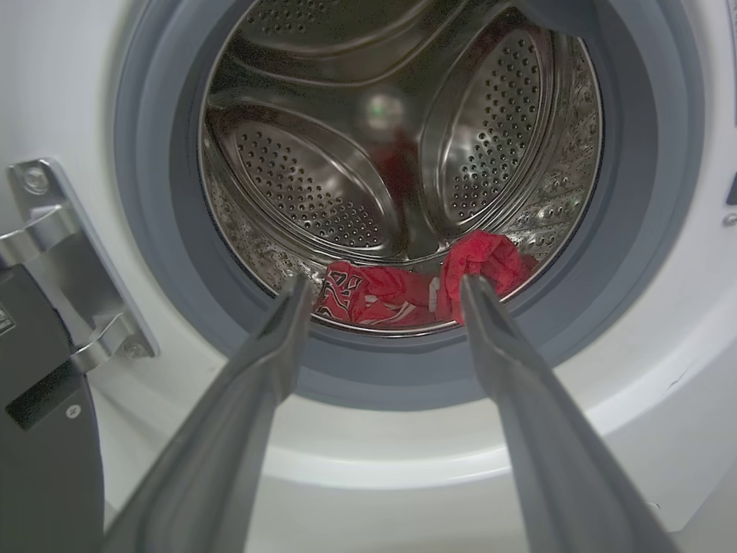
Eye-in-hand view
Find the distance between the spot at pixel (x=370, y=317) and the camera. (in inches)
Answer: about 18 inches
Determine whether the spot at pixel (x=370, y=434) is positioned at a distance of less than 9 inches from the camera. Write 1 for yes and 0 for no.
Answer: 0
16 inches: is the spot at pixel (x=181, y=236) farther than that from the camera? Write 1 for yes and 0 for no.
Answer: 0
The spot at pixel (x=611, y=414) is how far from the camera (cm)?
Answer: about 31 centimetres
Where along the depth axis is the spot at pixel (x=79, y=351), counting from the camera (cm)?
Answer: about 23 centimetres
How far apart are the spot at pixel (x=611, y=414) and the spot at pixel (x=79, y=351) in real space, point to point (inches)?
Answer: about 15 inches
